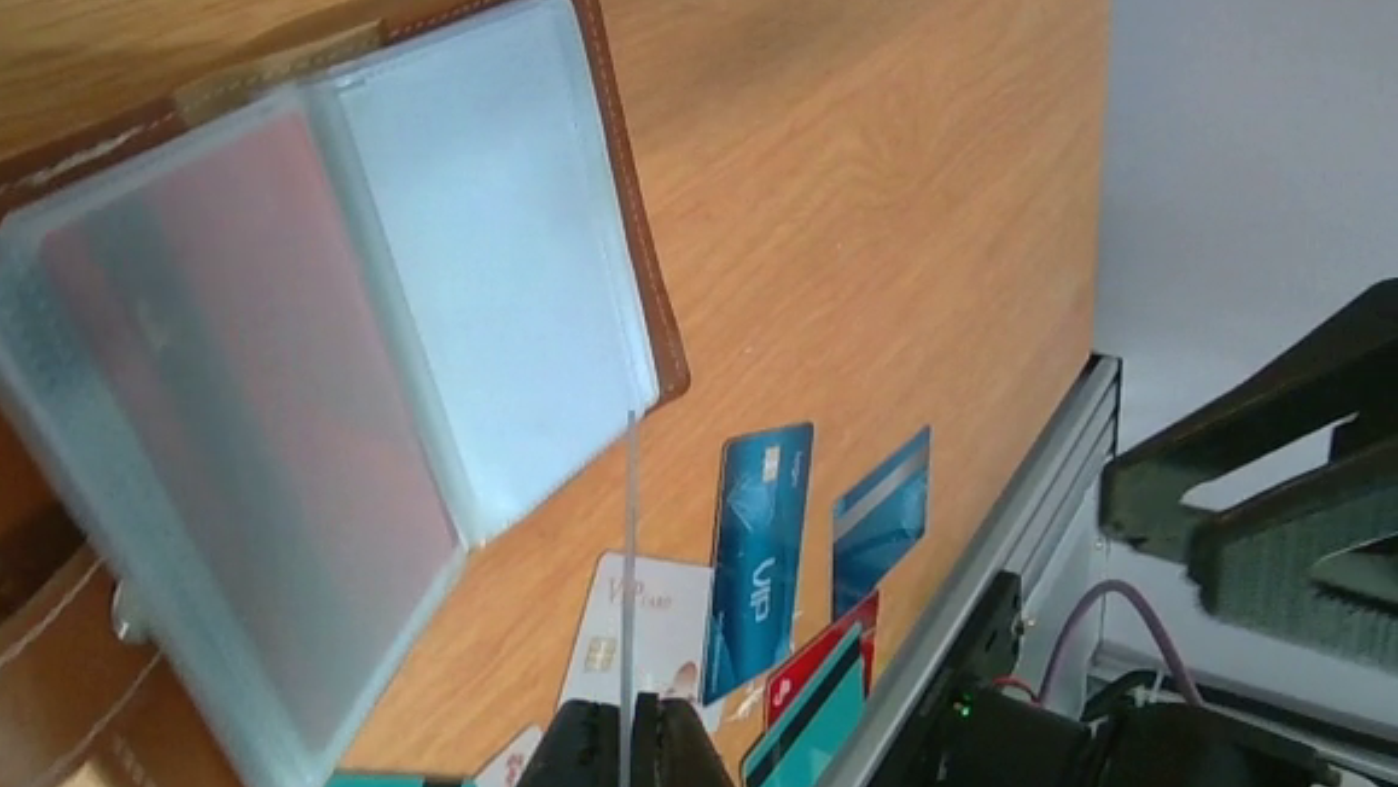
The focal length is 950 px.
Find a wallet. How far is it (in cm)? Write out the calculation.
Pixel: (283, 423)
Endpoints: (123, 116), (383, 690)
Size in the image = √((383 - 123)² + (690 - 116)²) = 630 px
Actual size ≈ 9.7 cm
Depth = focal length · actual size / size in the image = 950 · 9.7 / 630 = 14.6 cm
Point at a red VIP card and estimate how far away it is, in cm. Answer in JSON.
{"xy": [800, 669], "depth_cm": 34.5}
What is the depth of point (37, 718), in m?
0.104
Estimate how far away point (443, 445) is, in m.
0.179
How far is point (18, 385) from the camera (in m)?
0.101
